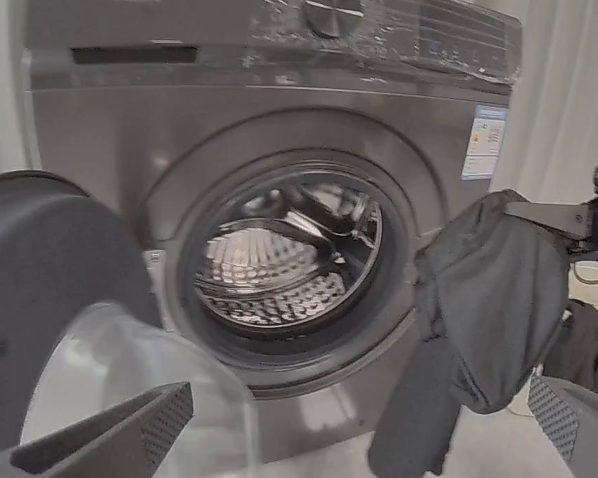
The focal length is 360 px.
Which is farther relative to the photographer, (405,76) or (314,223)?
(314,223)

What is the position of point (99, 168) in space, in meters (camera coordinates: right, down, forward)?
(-0.201, -0.066, 0.339)

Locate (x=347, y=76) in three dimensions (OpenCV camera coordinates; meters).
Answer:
(0.048, -0.172, 0.355)

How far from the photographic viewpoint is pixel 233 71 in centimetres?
32.4

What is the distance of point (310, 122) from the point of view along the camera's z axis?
38.2cm

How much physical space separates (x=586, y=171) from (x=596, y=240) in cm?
148.0

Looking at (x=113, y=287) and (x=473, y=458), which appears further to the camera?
(x=473, y=458)

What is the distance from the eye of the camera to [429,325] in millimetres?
299

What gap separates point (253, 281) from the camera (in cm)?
71.3

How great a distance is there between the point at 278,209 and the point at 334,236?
15.5 centimetres

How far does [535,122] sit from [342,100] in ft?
3.228

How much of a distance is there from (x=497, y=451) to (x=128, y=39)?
977 millimetres

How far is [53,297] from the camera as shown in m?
0.168

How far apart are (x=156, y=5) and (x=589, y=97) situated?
4.885 feet

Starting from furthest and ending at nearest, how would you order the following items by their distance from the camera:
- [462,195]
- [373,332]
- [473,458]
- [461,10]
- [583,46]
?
[583,46], [473,458], [373,332], [462,195], [461,10]

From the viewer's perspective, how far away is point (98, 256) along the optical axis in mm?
232

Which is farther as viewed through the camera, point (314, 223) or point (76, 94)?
point (314, 223)

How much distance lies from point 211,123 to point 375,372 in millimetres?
507

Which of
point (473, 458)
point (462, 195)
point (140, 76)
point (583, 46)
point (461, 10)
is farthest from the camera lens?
point (583, 46)

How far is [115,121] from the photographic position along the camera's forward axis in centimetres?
32.0

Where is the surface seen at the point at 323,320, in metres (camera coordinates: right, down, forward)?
(0.040, 0.140, 0.614)

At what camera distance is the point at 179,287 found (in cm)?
43.6

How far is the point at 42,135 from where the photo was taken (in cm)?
30.4
